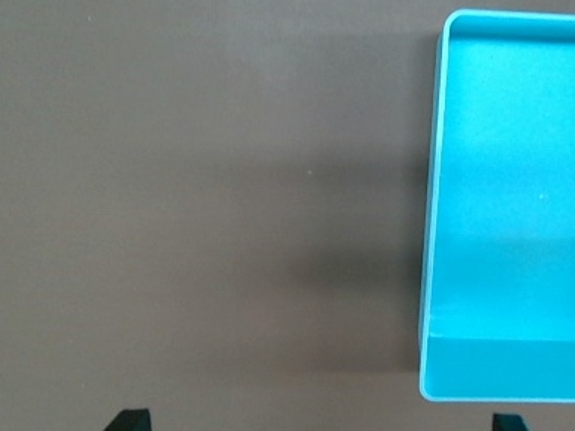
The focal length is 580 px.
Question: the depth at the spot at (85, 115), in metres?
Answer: Approximately 0.560 metres

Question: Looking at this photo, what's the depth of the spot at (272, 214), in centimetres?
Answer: Approximately 56.2 centimetres

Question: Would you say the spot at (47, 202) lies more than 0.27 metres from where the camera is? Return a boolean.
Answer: True

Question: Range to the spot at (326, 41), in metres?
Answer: Approximately 0.516 metres

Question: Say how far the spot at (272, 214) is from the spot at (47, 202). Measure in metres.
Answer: Approximately 0.216 metres

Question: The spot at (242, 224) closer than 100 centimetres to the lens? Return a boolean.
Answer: True

